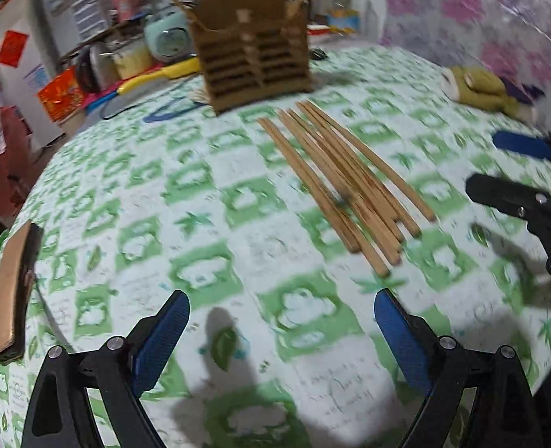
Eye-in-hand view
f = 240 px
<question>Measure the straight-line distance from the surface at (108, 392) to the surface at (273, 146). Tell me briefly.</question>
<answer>Straight-line distance, the surface at (108, 392) to the surface at (273, 146): 22.2 centimetres.</answer>
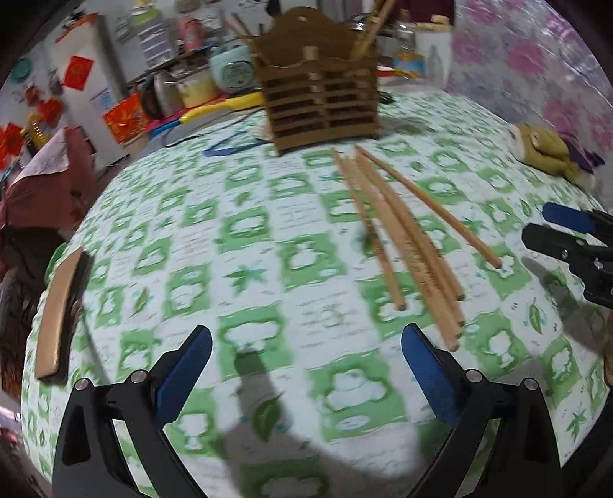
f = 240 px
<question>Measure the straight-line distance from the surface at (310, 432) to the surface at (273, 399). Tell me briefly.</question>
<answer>Straight-line distance, the surface at (310, 432) to the surface at (273, 399): 2.7 centimetres.</answer>
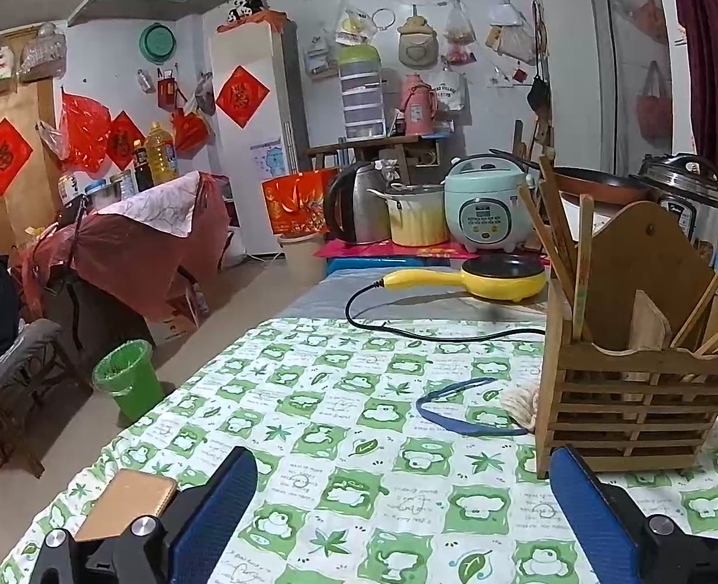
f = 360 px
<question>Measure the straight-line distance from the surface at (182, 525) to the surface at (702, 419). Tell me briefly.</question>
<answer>Straight-line distance, the surface at (182, 525) to the surface at (702, 419): 30.8 centimetres.</answer>
